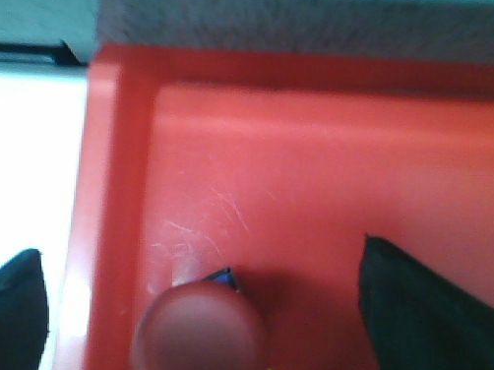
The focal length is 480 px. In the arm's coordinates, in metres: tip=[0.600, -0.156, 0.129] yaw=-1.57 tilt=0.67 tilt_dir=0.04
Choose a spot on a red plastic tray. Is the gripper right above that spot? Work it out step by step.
Red plastic tray: pixel (255, 163)
Where the gripper would land: (212, 284)
Offset right in the picture ≈ 0.019 m
Offset up in the picture ≈ 0.055 m
Picture right, in the arm's axes = (cos(yaw), sin(yaw)) = (cos(-1.57), sin(-1.57)) = (0.001, -1.000)
Picture up, in the arm's axes = (-sin(yaw), cos(yaw)) = (1.000, 0.001)
Move = offset right × picture right + offset up × picture up = 0.019 × (0.001, -1.000) + 0.055 × (1.000, 0.001) = (0.055, -0.019) m
Goal = tip + move = (0.600, -0.156) + (0.055, -0.019) = (0.655, -0.175) m
Length of the move = √(0.055² + (-0.019)²) = 0.058 m
Lined up (within 0.02 m)? 0.058 ≥ 0.02, so no
